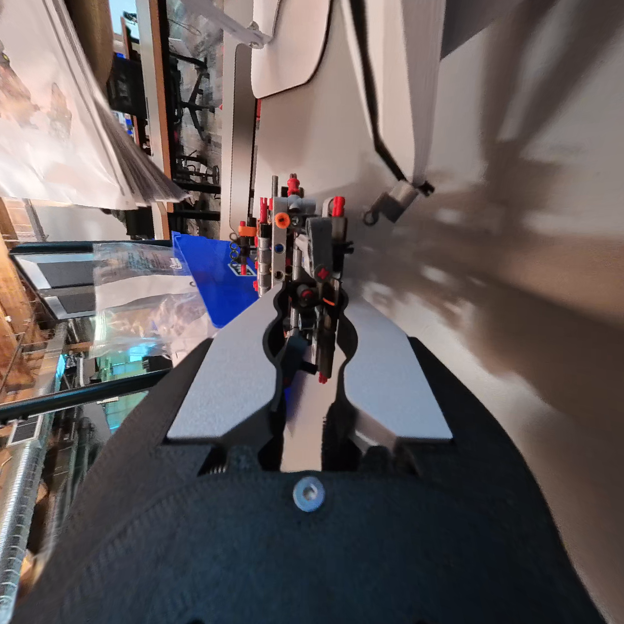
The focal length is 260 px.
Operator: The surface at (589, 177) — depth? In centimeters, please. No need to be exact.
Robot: ~10 centimeters
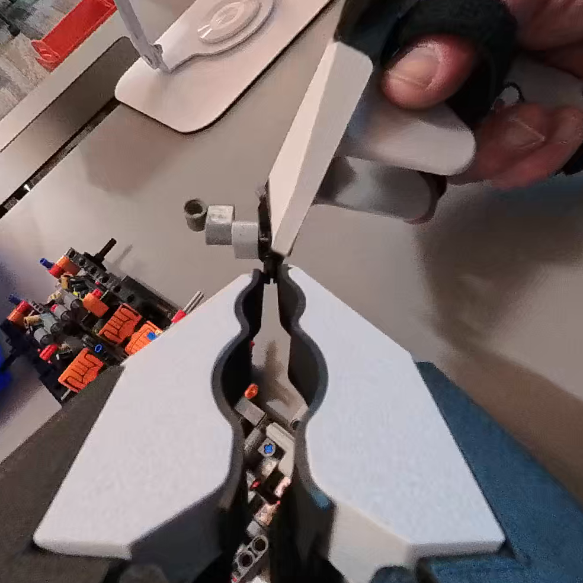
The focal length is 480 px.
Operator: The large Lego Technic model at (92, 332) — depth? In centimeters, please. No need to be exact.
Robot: ~27 centimeters
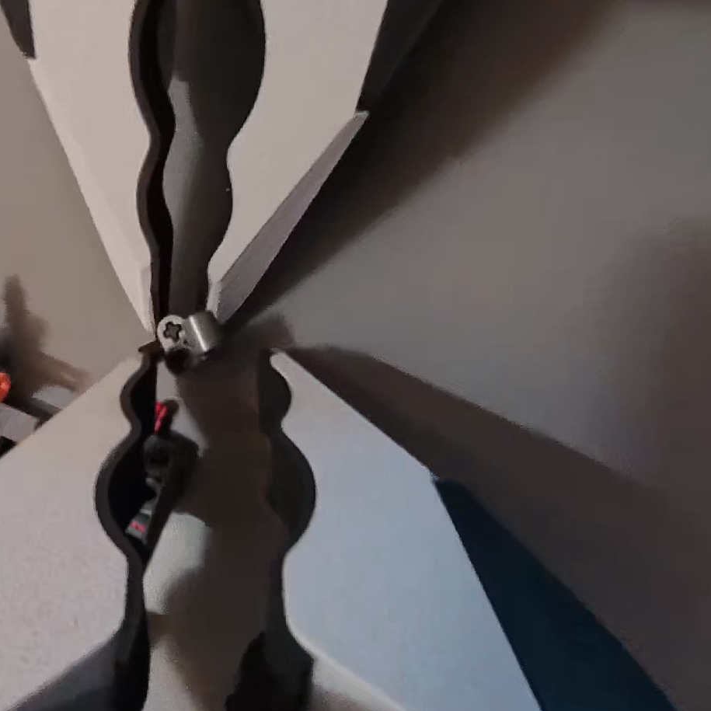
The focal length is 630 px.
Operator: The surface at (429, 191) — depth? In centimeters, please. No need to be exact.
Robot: ~17 centimeters
